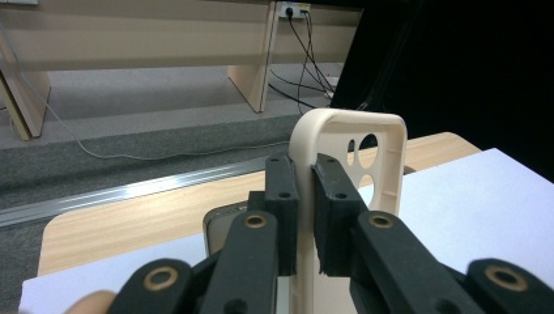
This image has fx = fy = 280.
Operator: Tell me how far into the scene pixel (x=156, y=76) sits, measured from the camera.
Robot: approx. 2.07 m
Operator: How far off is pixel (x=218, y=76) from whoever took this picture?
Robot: approx. 2.20 m
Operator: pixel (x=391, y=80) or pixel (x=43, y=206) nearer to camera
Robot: pixel (x=43, y=206)
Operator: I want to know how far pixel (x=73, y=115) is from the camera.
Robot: approx. 1.59 m
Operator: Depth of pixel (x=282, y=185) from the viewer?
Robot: approx. 0.09 m
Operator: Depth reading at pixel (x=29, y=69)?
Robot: approx. 1.24 m
